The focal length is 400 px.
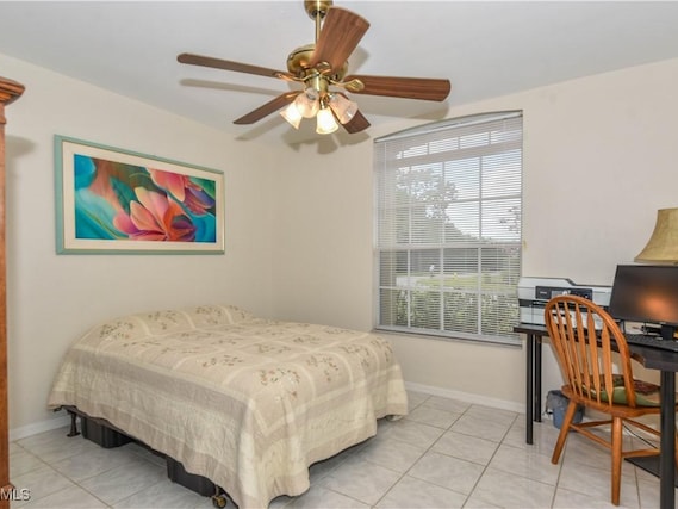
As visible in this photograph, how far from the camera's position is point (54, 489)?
203 cm

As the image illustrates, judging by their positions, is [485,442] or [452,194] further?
[452,194]

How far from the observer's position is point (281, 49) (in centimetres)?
242

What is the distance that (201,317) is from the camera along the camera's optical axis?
10.5 ft

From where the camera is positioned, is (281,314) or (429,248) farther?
(281,314)

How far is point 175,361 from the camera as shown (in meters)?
2.14

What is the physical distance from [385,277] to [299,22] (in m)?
2.36

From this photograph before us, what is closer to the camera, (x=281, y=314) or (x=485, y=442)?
(x=485, y=442)

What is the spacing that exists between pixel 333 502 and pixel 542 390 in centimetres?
193

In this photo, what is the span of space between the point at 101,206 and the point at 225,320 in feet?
4.22

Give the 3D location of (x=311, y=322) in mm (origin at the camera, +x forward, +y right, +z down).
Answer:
(4240, -293, 720)

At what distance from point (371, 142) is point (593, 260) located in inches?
82.2

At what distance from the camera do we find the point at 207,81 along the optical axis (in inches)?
113

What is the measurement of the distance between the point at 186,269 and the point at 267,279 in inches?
41.0

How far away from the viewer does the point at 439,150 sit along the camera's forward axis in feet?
11.7

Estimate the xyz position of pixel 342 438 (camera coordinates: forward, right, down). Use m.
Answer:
(2.21, 0.02, 1.01)

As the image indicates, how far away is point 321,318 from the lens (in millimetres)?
4184

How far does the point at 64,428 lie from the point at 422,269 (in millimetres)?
3024

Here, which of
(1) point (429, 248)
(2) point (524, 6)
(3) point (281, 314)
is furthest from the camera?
(3) point (281, 314)

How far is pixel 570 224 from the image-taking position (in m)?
2.94

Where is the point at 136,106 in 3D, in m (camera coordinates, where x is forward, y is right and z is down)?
(3.20, -1.64, -1.20)

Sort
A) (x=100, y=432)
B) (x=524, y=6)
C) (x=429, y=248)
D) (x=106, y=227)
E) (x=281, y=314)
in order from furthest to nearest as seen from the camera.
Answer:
(x=281, y=314)
(x=429, y=248)
(x=106, y=227)
(x=100, y=432)
(x=524, y=6)

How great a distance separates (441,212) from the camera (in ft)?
11.6
